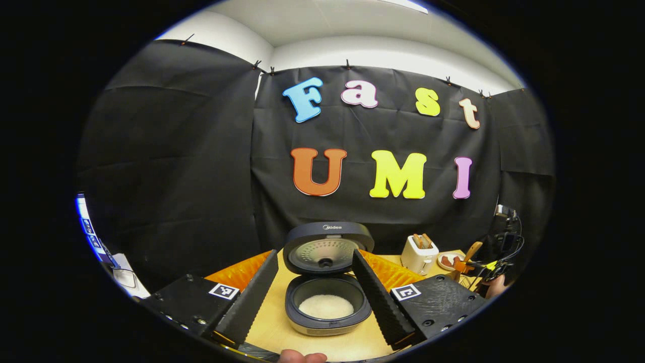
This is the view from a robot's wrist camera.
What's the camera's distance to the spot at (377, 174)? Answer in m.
0.840 m.
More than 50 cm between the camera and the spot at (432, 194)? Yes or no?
yes
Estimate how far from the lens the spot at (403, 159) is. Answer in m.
About 0.803 m from the camera.
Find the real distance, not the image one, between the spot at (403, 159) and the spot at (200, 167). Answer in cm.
My estimate is 106.1 cm.
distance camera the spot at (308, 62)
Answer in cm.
Its depth is about 82.3 cm.
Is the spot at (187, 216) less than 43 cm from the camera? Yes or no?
no
